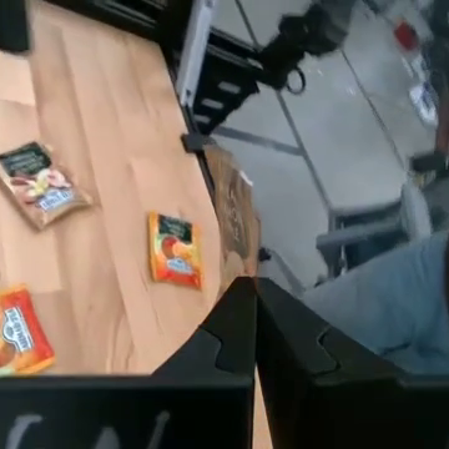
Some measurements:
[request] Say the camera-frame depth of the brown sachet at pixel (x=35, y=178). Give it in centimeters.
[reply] It's about 34.9 cm away.
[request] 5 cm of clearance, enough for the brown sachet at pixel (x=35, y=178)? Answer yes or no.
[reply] No.
